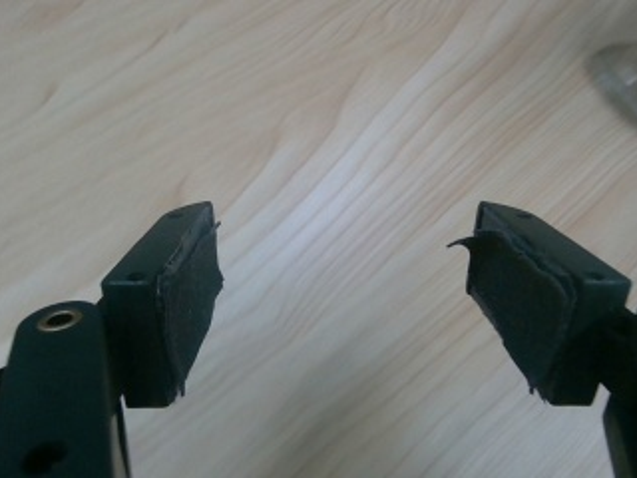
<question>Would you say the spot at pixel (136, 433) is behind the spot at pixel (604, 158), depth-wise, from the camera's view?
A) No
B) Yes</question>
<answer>A</answer>
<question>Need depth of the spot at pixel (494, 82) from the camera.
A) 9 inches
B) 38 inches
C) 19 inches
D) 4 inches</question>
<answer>A</answer>
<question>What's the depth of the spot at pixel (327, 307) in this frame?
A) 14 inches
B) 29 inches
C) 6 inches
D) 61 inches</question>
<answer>C</answer>
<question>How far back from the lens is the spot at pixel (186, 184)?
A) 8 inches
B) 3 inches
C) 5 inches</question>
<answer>A</answer>
